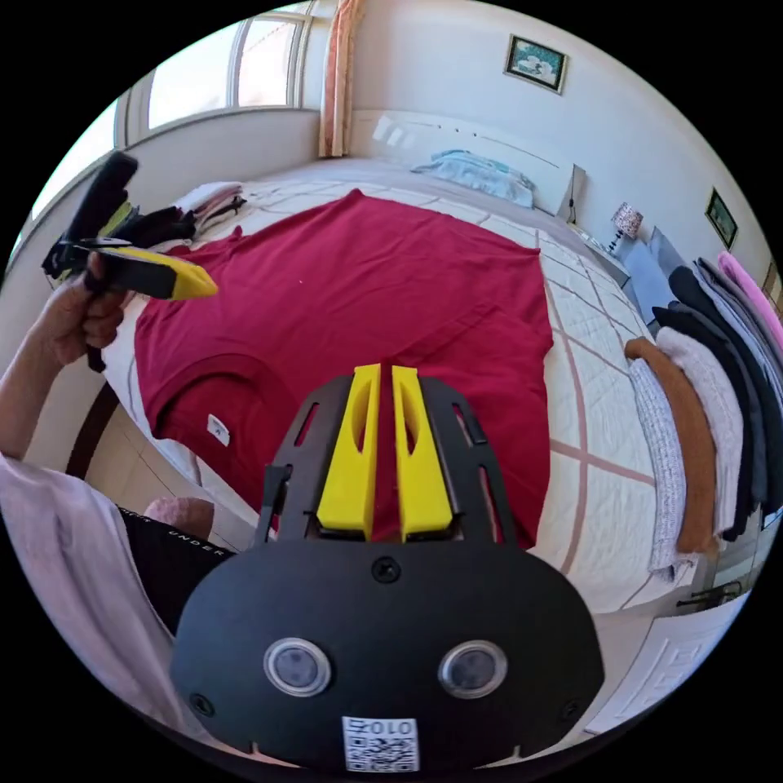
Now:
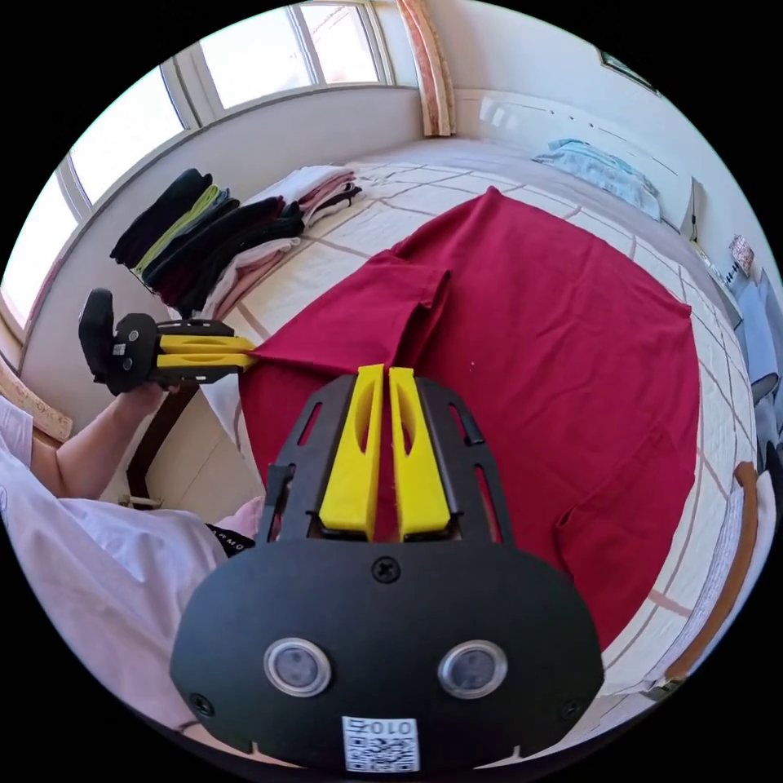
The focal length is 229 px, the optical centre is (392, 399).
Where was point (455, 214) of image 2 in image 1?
[313, 210]
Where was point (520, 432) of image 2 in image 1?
[341, 316]
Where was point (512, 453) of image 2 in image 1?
[334, 328]
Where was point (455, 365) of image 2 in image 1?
[290, 288]
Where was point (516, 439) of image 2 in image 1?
[337, 320]
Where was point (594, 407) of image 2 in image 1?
[412, 297]
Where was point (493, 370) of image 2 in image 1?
[319, 286]
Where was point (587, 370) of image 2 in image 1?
[406, 278]
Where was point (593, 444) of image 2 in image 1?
[413, 317]
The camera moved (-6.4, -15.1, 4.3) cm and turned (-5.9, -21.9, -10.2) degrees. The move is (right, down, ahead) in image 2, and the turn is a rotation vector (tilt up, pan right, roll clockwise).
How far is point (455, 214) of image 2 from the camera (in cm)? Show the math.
Match in image 1: (313, 210)
Lens distortion: too large to triangulate
Estimated depth ≈ 36.2 cm
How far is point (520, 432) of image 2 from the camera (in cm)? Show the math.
Match in image 1: (341, 316)
Lens distortion: too large to triangulate
Estimated depth ≈ 19.3 cm
